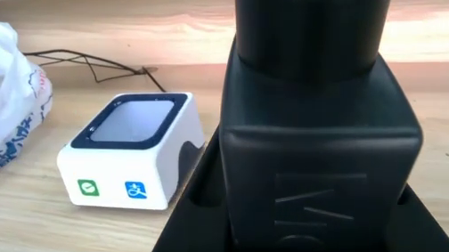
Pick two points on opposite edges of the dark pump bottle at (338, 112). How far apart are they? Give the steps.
True span ≈ 3.8 cm
Endpoints: (222, 112), (412, 112)
Span in the image = 412 - 222 = 190 px
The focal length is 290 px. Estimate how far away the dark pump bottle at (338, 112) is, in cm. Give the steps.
Distance = focal length · true span / span in the image = 290 · 3.8 / 190 = 5.8 cm
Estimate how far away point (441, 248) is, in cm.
7.0
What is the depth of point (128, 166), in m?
0.248
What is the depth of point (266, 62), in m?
0.063
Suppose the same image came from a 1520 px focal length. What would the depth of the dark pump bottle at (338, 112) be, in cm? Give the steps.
Distance = focal length · true span / span in the image = 1520 · 3.8 / 190 = 30.4 cm
